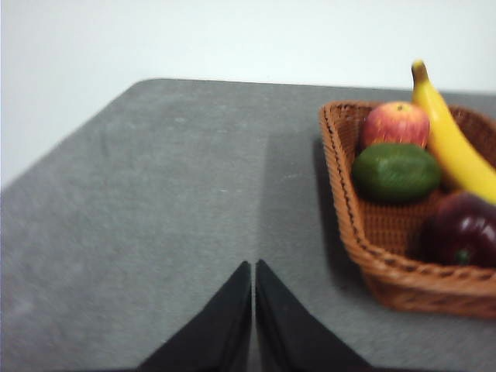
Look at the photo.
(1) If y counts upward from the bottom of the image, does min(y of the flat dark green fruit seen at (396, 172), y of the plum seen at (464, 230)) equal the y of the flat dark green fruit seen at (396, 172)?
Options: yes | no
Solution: no
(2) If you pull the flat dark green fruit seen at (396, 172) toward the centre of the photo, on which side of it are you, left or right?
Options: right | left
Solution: left
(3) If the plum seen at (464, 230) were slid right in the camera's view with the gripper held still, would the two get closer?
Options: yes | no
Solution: no
